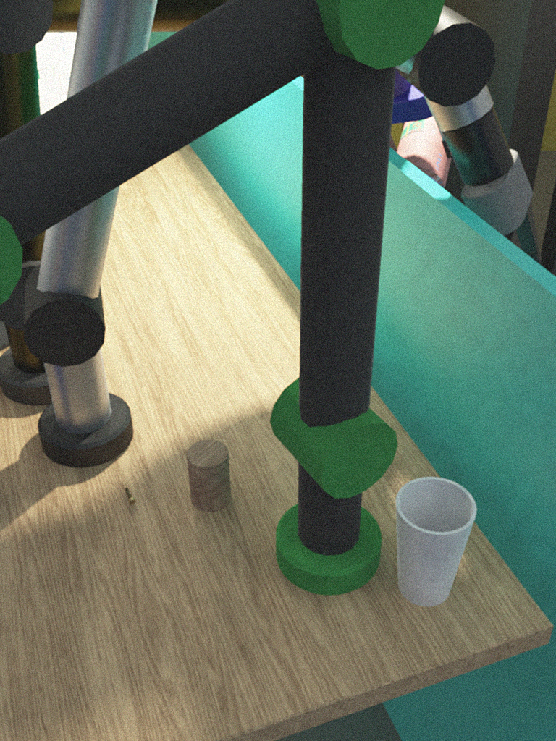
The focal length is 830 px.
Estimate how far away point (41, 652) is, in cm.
74.1
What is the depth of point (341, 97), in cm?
52.7
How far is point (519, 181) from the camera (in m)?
0.907
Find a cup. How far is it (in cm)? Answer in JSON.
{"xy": [428, 549], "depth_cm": 71.9}
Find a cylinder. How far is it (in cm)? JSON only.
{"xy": [209, 475], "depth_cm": 84.4}
